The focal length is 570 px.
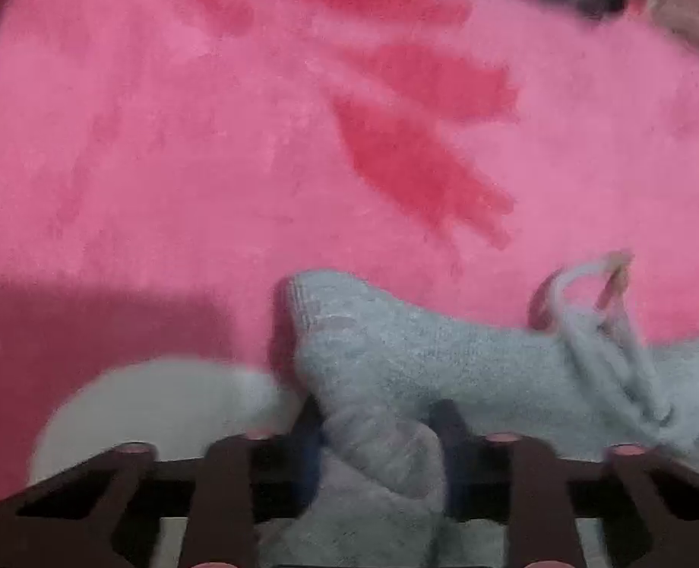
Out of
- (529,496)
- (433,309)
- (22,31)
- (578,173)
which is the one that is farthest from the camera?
(578,173)

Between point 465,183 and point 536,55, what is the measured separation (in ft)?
0.255

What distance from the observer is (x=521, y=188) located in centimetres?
19.7

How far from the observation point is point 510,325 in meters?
0.183

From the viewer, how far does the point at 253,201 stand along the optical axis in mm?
153

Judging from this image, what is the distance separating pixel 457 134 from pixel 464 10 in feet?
0.187

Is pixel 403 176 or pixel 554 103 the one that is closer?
pixel 403 176

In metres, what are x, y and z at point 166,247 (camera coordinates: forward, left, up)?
(0.141, 0.046, 0.009)

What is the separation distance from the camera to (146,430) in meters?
0.132

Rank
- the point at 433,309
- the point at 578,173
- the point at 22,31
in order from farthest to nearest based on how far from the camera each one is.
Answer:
the point at 578,173, the point at 433,309, the point at 22,31

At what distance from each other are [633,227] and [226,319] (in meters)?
0.172

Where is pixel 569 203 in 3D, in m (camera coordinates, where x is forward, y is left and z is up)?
(0.206, -0.083, 0.031)

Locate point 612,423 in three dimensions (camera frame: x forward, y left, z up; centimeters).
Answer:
(17.8, -8.9, -4.8)

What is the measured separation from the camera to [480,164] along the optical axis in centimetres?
19.0

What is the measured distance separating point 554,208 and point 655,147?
87 millimetres

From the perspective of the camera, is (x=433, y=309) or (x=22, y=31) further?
(x=433, y=309)

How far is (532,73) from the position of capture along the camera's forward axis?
21.1 centimetres

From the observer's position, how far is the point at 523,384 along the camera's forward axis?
16.8 centimetres

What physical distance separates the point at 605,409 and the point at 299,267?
0.365ft

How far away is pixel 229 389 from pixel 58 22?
0.368 ft

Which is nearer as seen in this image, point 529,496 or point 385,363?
point 529,496

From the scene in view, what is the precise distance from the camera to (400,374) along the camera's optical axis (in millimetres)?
147

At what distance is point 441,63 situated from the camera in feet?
0.627
